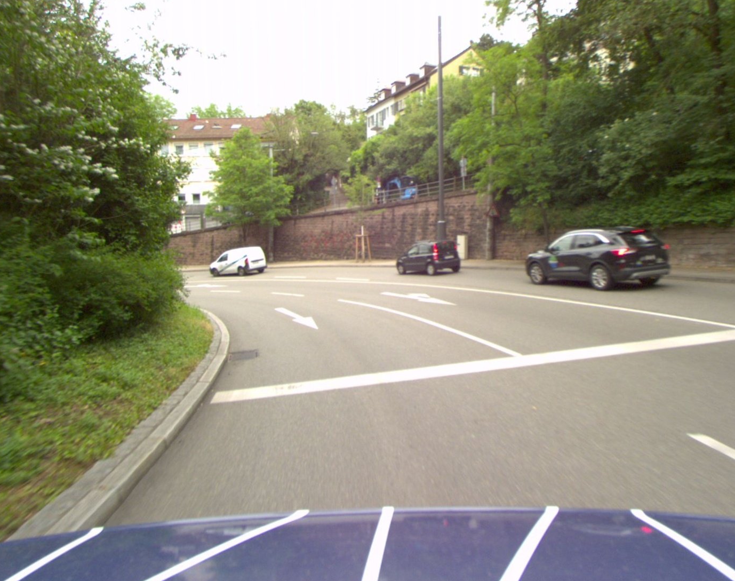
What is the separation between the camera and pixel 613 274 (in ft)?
39.5

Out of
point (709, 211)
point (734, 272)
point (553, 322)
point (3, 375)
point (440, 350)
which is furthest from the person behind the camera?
point (709, 211)

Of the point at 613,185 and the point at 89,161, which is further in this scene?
the point at 613,185

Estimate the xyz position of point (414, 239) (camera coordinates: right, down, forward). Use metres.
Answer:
(3.17, -3.38, 31.74)

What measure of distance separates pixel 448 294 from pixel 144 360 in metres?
10.2

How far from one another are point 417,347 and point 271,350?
9.25 ft

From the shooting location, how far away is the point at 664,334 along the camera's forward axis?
7.70 m

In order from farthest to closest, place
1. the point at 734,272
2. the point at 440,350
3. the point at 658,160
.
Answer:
the point at 658,160 > the point at 734,272 > the point at 440,350

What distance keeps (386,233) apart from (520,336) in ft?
84.0

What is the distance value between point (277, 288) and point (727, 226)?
60.8 feet

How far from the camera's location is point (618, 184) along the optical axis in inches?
839

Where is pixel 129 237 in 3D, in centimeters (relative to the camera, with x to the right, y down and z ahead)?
(-433, -98, 906)

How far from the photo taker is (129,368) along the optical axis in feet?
22.8

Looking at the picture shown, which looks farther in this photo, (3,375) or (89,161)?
(89,161)

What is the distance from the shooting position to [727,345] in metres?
6.70

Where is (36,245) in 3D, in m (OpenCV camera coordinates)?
(-4.22, -0.59, 6.40)

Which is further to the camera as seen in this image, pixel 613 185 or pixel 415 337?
pixel 613 185

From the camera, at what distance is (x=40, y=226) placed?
6.85 metres

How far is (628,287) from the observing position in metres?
11.6

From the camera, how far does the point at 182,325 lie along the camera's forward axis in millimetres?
10787

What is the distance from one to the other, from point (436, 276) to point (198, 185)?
1742 inches

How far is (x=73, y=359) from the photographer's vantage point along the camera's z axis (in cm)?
667

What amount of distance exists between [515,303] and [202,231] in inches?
1480
